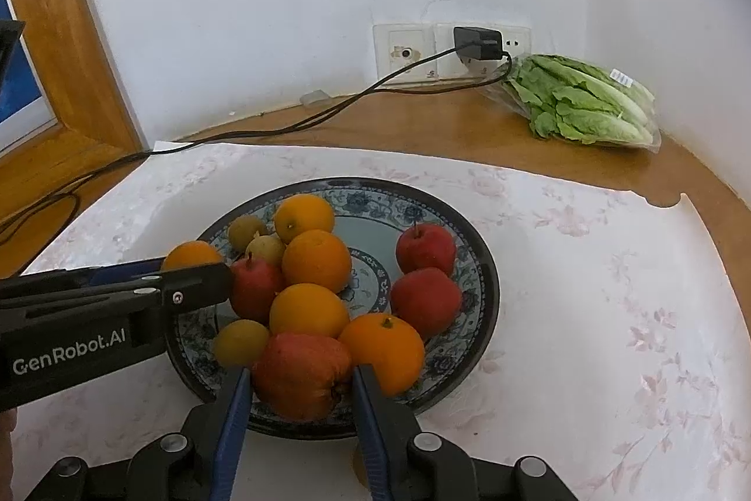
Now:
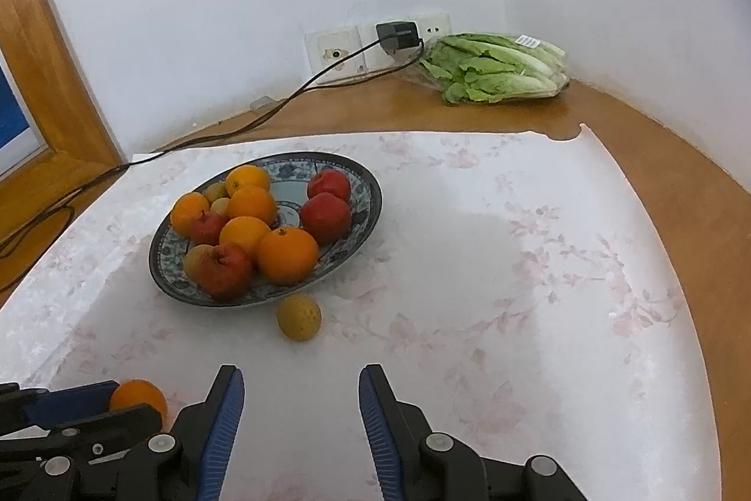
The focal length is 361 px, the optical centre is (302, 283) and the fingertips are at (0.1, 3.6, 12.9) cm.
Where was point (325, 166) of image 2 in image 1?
[412, 208]
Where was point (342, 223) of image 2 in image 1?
[452, 314]
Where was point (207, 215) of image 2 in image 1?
[254, 260]
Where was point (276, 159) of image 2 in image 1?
[344, 184]
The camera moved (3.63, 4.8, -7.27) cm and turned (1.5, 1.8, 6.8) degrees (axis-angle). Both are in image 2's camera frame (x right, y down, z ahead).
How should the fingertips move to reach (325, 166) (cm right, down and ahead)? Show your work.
In image 1: (412, 208)
Lens distortion: small
Corrected for the turn = (412, 208) rotated by (-1.5, -1.8, -6.8) degrees = (390, 207)
Shift in x = 390 - 325 = 65 px
Pixels from centre = 390 - 302 = 88 px
Depth = (focal length · move right - pixels from centre · move ahead) / shift = (361 · 3.63 - 88 · (-7.27)) / 65 = (1310.43 - (-639.76)) / 65 = 1950.19 / 65 = 30.0 cm
Right of the camera ≈ 2.0 cm
Down from the camera ≈ -10.0 cm
Offset = (right, down, depth) - fingertips = (2.0, -10.0, 30.0) - (0.1, 3.6, 12.9) = (1.9, -13.6, 17.1) cm
Between the fingers? no
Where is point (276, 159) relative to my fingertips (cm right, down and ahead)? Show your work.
In image 1: (344, 184)
Lens distortion: small
Corrected for the turn = (344, 184) rotated by (-1.5, -1.8, -6.8) degrees = (321, 191)
Shift in x = 321 - 276 = 45 px
Pixels from centre = 321 - 302 = 19 px
Depth = (focal length · move right - pixels from centre · move ahead) / shift = (361 · 3.63 - 19 · (-7.27)) / 45 = (1310.43 - (-138.13)) / 45 = 1448.56 / 45 = 32.2 cm
Right of the camera ≈ -2.4 cm
Down from the camera ≈ -11.5 cm
Offset = (right, down, depth) - fingertips = (-2.4, -11.5, 32.2) - (0.1, 3.6, 12.9) = (-2.5, -15.1, 19.3) cm
Between the fingers? no
